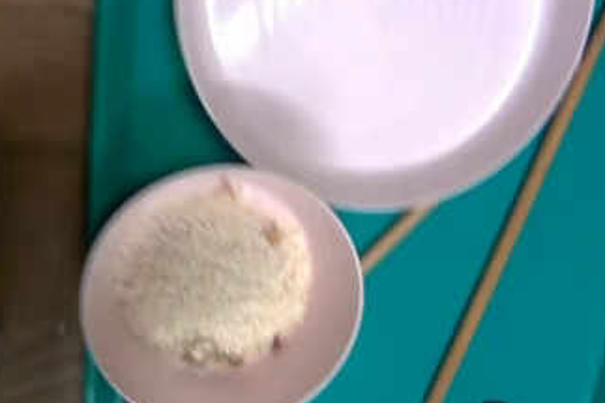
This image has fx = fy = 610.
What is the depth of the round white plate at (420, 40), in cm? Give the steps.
Actual size ≈ 18.6 cm
Edges: (180, 40), (583, 40)
Size in the image = 583 - 180 = 403 px
Depth = focal length · actual size / size in the image = 610 · 18.6 / 403 = 28.2 cm
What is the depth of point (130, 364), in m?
0.279
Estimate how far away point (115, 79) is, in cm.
26.9
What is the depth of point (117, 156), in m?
0.280
